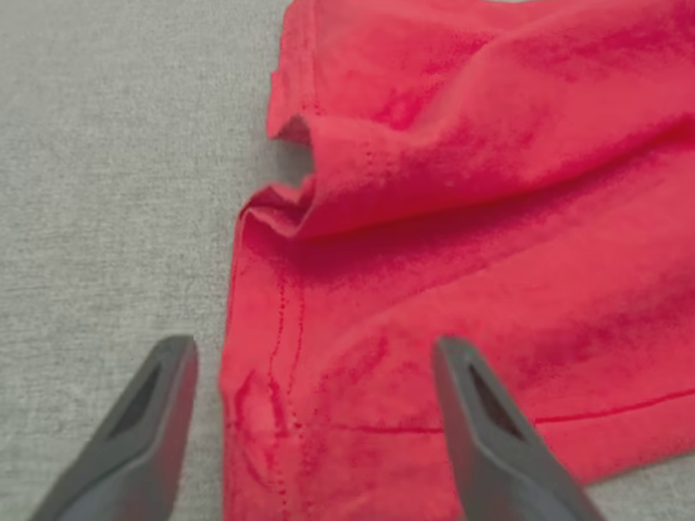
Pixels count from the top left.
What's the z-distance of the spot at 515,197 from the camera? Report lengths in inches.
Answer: 6.9 in
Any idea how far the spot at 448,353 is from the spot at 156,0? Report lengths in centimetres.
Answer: 28.0 cm
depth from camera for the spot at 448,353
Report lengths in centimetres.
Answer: 9.8 cm
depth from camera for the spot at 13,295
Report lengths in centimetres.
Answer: 15.9 cm
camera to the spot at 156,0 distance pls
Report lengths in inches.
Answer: 12.2 in
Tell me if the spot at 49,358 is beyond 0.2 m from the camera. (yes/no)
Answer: no
